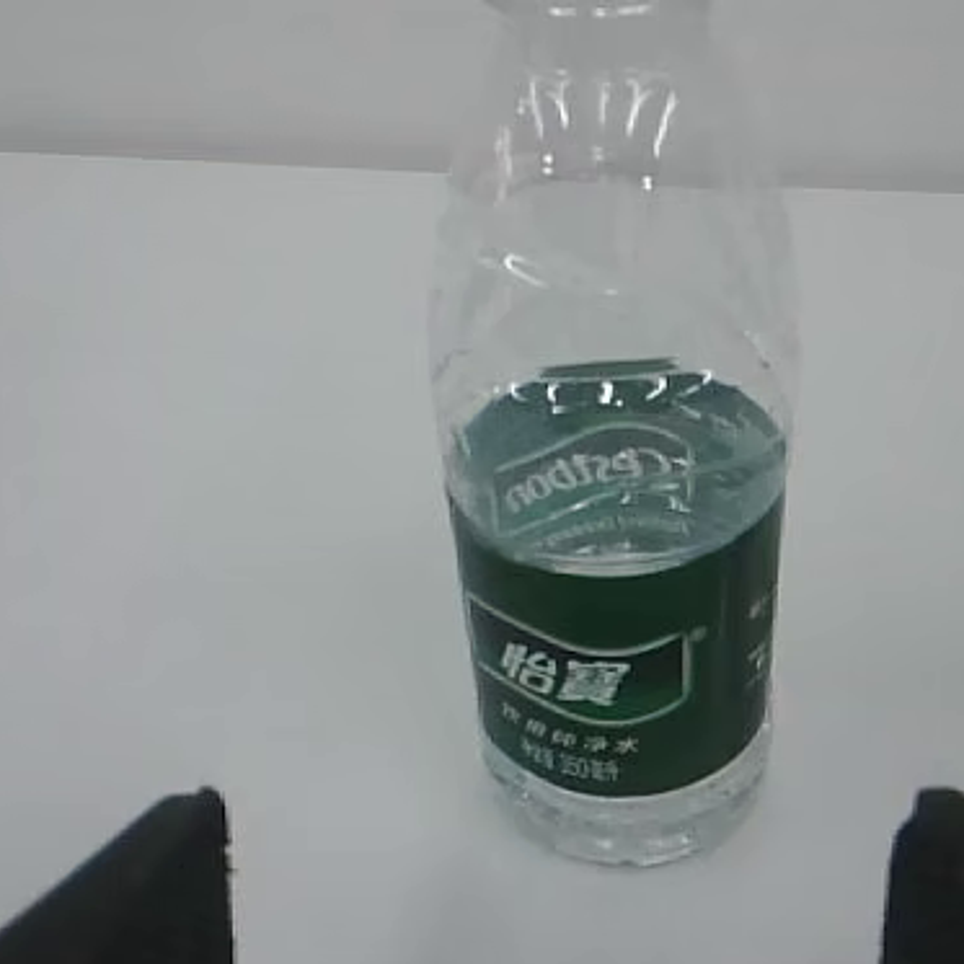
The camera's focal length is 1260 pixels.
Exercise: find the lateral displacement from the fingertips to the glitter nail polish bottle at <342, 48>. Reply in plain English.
No glitter nail polish bottle in view, so I can't say.
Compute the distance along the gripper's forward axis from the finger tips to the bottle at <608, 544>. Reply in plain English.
7.5 centimetres.
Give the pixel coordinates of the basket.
I'd need a view that shows the basket, and this one doesn't.
